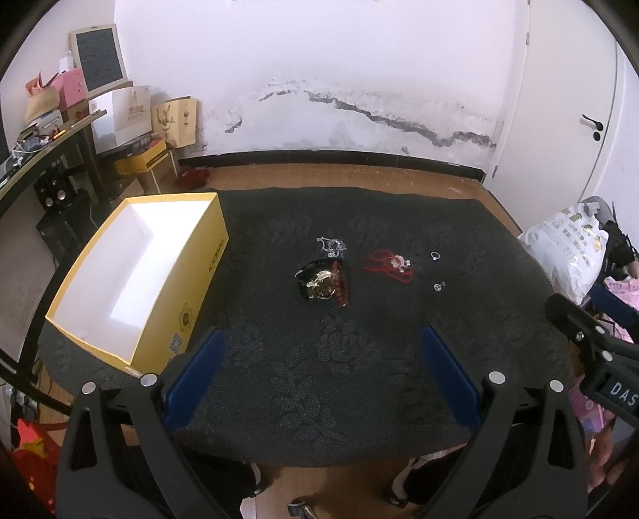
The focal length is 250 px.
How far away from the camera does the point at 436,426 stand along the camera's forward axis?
0.763 feet

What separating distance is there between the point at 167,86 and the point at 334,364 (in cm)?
189.2

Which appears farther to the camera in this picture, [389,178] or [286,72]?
[389,178]

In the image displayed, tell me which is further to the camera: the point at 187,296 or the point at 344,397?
the point at 187,296

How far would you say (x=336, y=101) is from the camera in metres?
1.35

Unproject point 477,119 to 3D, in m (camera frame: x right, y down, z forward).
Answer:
(1.184, -1.050, 1.348)

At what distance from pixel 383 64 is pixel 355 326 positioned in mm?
1594

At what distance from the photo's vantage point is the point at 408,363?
300mm

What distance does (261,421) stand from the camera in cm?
24.0

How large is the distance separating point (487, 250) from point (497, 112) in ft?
5.57

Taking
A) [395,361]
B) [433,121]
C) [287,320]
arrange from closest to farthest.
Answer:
[395,361], [287,320], [433,121]

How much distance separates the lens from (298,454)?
8.43 inches

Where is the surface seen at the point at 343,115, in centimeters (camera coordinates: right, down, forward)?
(14.8, -94.9, 142.5)

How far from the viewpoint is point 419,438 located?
0.22 meters

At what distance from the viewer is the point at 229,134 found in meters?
1.47

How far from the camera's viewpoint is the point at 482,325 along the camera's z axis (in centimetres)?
33.6

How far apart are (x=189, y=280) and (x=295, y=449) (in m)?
0.26

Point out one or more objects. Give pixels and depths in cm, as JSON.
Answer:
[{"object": "yellow box", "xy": [132, 276], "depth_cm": 37.2}, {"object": "watch", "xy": [320, 284], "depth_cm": 34.8}]
